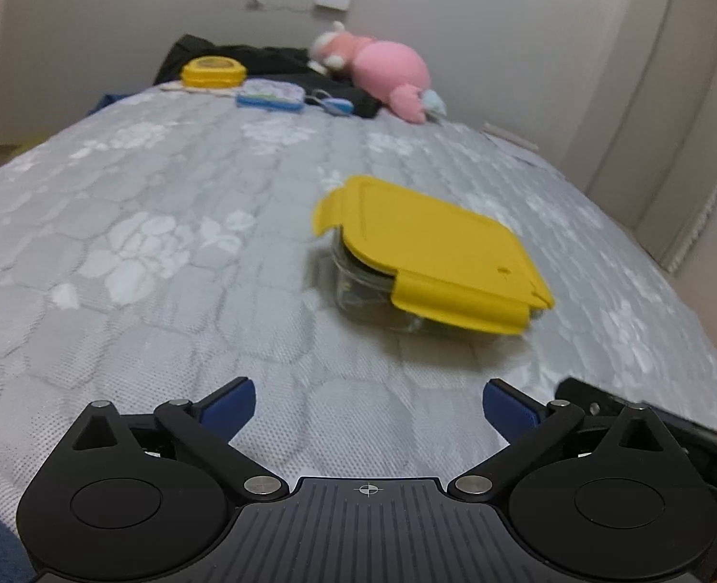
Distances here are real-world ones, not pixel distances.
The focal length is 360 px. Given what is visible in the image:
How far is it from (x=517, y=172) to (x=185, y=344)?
3.198 ft

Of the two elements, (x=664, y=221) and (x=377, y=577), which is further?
(x=664, y=221)

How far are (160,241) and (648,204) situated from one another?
212.7cm

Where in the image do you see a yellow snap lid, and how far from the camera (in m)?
(435, 261), 0.269 m

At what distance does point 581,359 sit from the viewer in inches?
13.28

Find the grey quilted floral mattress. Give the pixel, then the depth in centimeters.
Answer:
[175,246], 29.1 centimeters

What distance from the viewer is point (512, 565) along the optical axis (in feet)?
0.128

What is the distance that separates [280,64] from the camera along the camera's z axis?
868 mm

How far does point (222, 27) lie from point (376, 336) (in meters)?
1.408

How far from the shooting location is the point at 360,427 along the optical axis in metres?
0.218

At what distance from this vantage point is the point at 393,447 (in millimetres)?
212

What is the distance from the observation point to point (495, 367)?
0.965 feet

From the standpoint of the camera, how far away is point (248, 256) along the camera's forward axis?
1.019 feet

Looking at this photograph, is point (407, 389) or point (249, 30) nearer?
point (407, 389)

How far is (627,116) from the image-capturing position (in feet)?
3.850

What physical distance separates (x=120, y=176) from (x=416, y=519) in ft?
1.505

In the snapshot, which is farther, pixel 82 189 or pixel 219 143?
pixel 219 143

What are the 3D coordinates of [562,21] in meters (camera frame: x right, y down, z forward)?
(0.829, -1.118, 0.979)

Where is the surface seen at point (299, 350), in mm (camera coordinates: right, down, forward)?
(-42, 42, 250)
